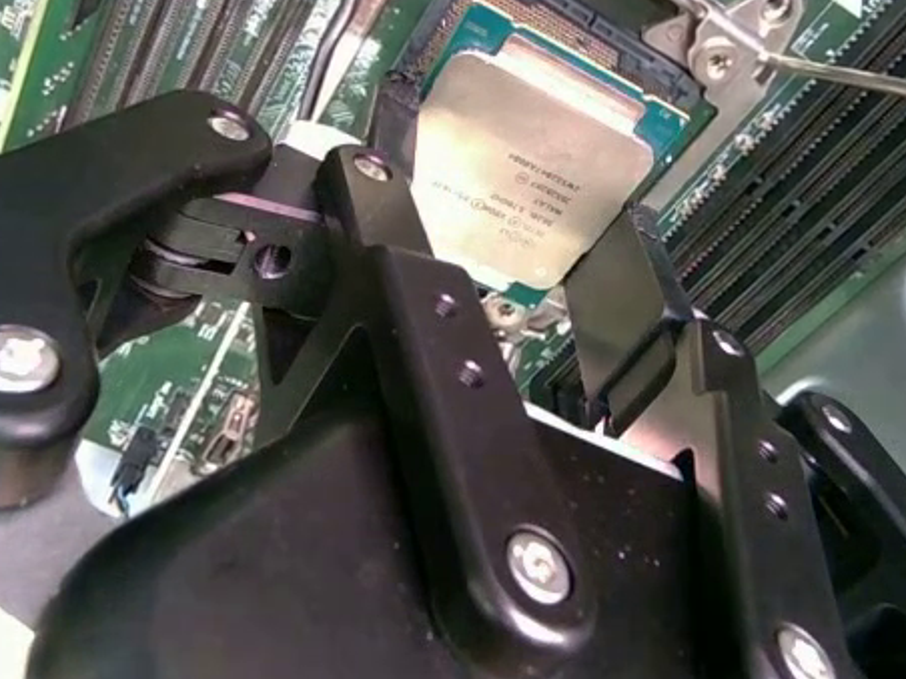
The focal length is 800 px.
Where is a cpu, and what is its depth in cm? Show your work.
Pixel: (542, 161)
Edges: (422, 103), (617, 214)
Apparent size = sqrt((617 - 422)^2 + (214 - 103)^2) = 224 px
Physical size ≈ 4.3 cm
Distance = focal length * physical size / apparent size = 800 * 4.3 / 224 = 15.4 cm
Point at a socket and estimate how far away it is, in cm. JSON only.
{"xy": [564, 25], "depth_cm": 14.4}
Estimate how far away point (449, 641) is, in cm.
6.0
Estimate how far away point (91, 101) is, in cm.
15.3
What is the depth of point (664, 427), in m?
0.110
